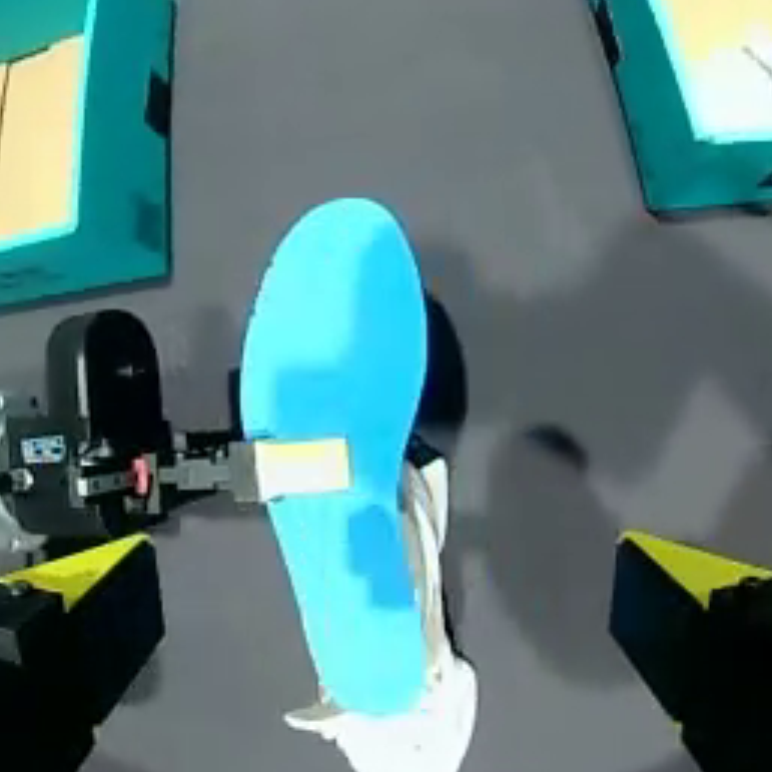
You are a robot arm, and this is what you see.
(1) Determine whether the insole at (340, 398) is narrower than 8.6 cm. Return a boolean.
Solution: True
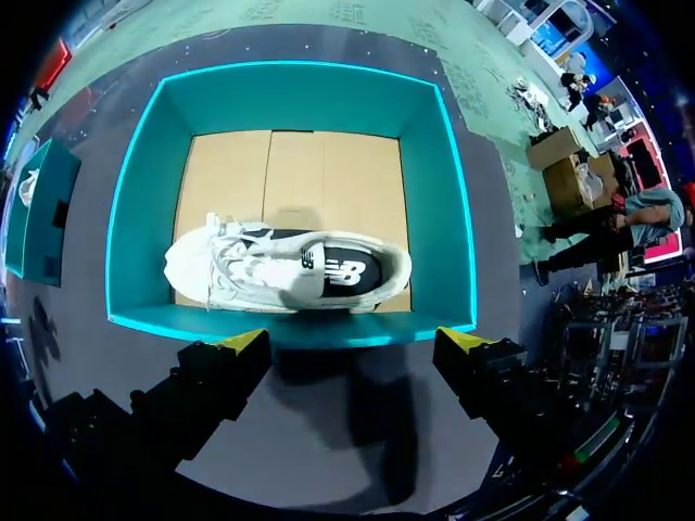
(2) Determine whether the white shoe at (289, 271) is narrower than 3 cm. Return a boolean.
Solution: False
